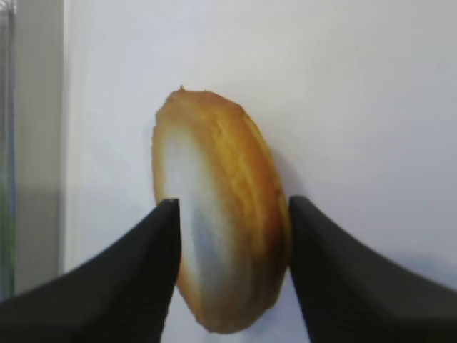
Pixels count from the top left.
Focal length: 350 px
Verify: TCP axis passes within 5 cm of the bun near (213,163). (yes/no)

Yes.

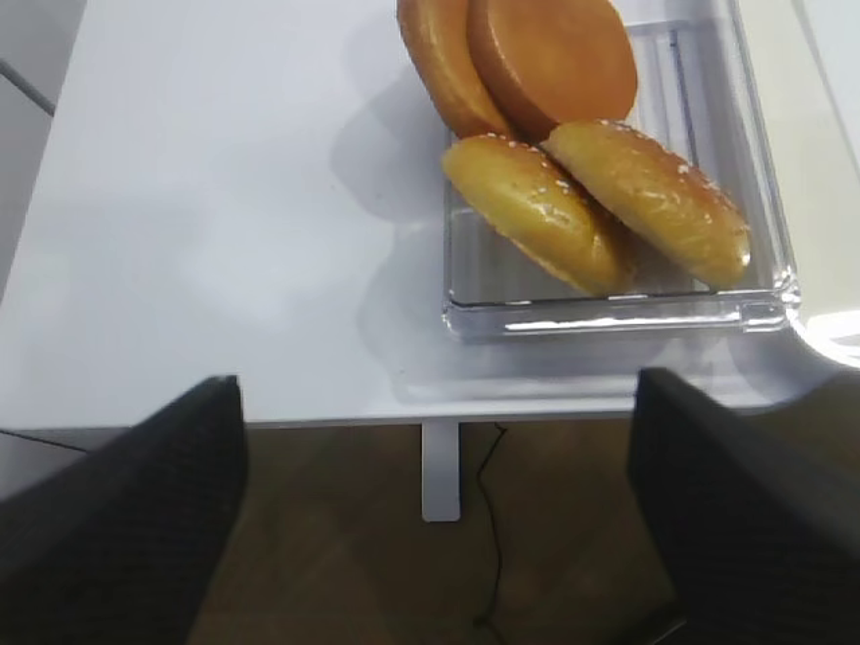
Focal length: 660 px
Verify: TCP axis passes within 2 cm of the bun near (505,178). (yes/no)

No.

